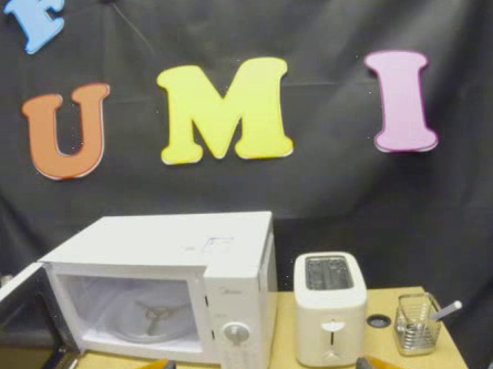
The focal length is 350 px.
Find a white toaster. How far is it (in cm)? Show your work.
Position in the image: (329, 309)
Opposite edges: (296, 311), (366, 308)
Size in the image = sqrt((366 - 296)^2 + (311 - 308)^2) = 70 px
True size ≈ 11.7 cm
Depth = focal length * true size / size in the image = 350 * 11.7 / 70 = 58.5 cm
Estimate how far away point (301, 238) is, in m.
0.96
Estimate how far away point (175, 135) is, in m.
0.92
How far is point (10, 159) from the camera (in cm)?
94.6
